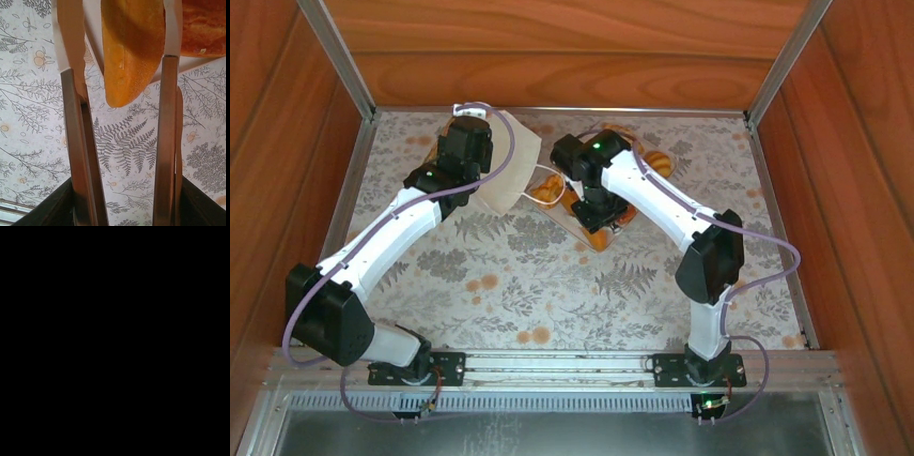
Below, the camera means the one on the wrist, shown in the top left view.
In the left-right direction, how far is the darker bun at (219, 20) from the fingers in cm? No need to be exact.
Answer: right by 9 centimetres
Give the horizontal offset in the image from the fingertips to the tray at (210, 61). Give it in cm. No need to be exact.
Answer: right by 10 centimetres
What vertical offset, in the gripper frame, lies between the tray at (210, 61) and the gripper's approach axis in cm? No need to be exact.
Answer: up by 3 centimetres
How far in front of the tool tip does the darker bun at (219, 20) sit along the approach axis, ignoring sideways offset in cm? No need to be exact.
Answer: roughly 13 centimetres
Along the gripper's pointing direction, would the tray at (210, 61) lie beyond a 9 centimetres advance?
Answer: yes
